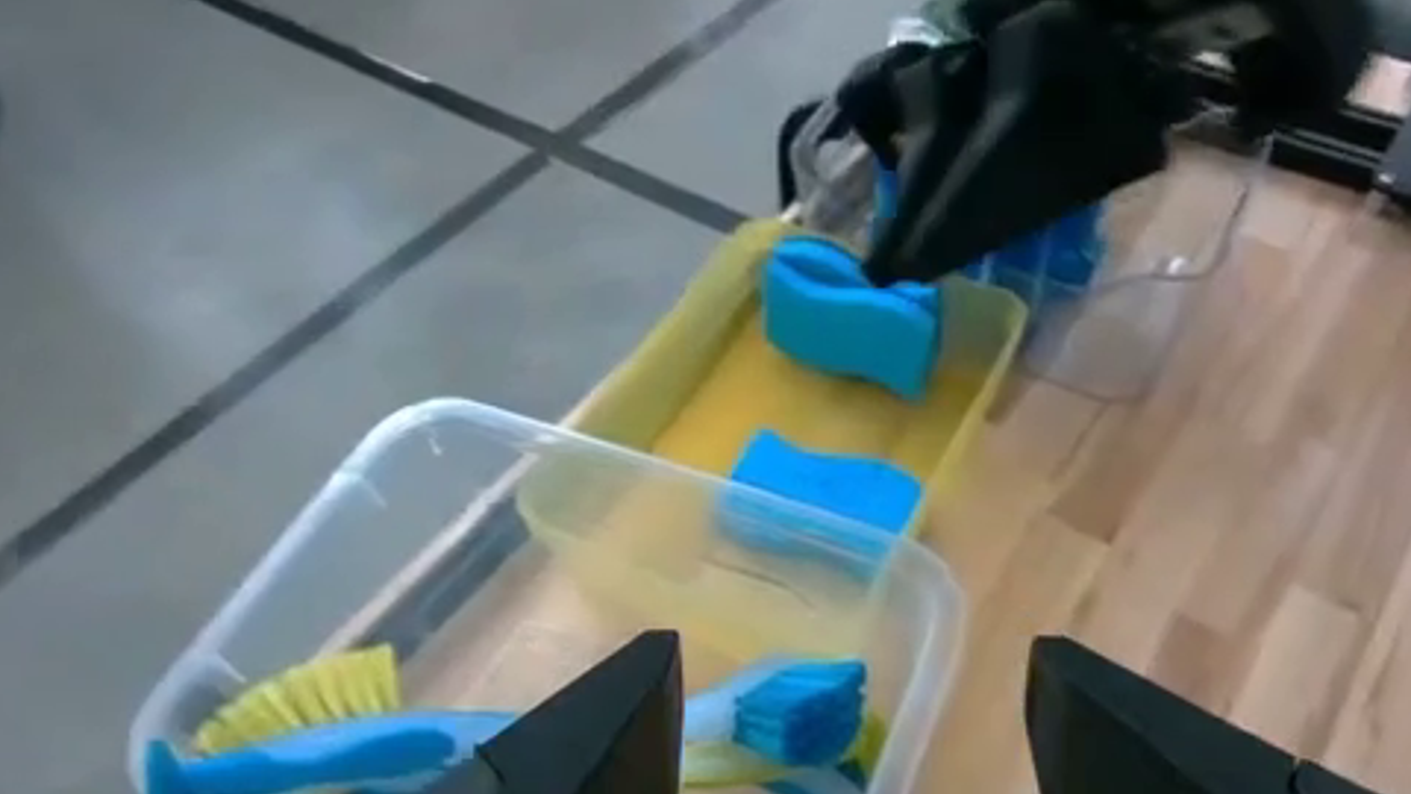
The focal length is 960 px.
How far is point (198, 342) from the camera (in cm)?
187.6
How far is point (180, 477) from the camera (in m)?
1.675
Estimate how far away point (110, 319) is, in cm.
192.5
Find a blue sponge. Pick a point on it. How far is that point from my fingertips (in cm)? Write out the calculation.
Where the fingertips would meet: at (873, 684), depth ~ 11.0 cm
Blue sponge: at (853, 330), depth ~ 55.9 cm
Ahead = object depth - fingertip depth = 55.9 - 11.0 = 44.9 cm
Right of the fingertips ~ 3.0 cm
Down from the fingertips ~ -12.9 cm
Distance = sqrt(ahead**2 + right**2 + down**2) = sqrt(44.9**2 + 3.0**2 + (-12.9)**2) = 46.8 cm
